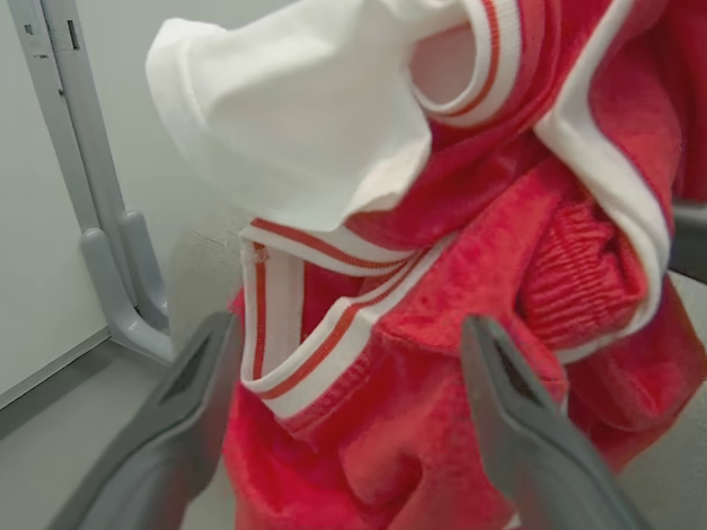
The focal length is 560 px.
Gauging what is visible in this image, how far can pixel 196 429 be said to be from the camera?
0.075 metres

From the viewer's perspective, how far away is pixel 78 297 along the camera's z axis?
77.0 cm

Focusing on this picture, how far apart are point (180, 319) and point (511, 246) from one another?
0.501 meters

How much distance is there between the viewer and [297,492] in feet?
0.501

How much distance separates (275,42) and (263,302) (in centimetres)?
6.8

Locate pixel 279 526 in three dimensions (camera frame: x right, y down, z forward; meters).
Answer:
(-0.020, 0.072, 0.146)

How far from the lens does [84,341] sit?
793 mm

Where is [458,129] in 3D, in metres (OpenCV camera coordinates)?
(0.025, -0.032, 0.133)

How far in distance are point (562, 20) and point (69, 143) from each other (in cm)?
71.9

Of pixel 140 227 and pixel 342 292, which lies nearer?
pixel 342 292

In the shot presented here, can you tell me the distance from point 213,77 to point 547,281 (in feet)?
0.302

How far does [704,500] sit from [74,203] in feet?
2.485

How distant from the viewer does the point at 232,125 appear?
0.433 ft

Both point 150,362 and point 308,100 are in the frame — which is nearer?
point 308,100

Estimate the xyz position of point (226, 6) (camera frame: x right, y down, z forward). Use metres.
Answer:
(-0.201, -0.407, 0.883)

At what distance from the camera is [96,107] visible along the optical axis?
2.388 ft

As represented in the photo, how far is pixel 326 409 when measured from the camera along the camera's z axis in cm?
14.7

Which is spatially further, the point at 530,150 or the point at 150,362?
the point at 150,362

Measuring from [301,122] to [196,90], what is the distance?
26mm

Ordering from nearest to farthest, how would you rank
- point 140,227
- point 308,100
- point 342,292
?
1. point 308,100
2. point 342,292
3. point 140,227

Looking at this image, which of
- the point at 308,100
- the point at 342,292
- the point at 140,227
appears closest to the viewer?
the point at 308,100

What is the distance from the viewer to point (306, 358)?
0.147 m

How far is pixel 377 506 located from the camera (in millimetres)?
149
